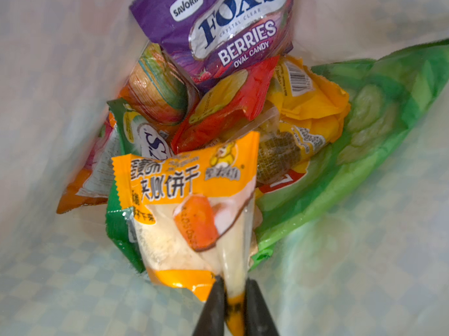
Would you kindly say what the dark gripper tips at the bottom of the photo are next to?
They are next to the lower end of the orange and clear packet with Chinese writing.
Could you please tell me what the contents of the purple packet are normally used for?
Eating as a sweet treat
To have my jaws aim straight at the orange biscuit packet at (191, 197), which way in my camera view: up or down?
up
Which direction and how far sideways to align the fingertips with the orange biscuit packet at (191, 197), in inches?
left by 0.7 inches
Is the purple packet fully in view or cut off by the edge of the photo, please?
Cut off by the top edge
